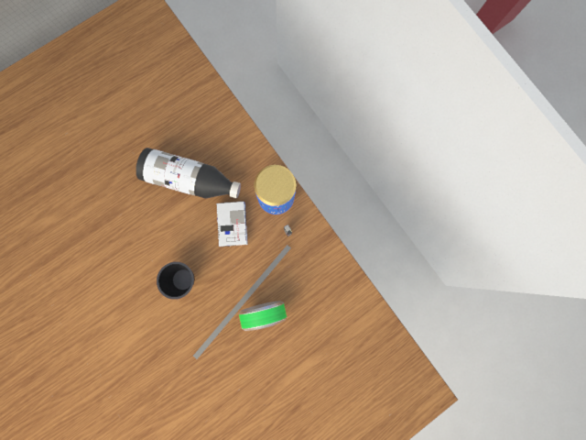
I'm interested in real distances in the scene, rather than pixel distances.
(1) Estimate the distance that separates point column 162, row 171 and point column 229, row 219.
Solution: 6.0 inches.
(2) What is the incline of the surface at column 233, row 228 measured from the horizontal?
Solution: 0°.
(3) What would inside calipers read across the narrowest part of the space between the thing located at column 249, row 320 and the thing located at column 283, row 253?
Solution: 0.6 inches.
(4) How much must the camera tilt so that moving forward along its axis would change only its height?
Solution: 8°.
